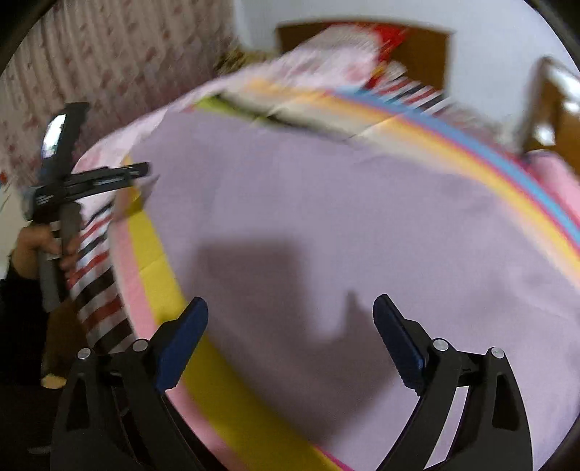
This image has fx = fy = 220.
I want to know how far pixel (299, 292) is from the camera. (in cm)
Roughly 14.3cm
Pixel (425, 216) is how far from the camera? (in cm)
Roughly 16.4cm
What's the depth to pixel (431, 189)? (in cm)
Roughly 17.9cm
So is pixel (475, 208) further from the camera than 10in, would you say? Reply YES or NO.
NO
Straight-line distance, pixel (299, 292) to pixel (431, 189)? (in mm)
Roughly 156mm
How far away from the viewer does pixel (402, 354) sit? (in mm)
Roughly 74mm
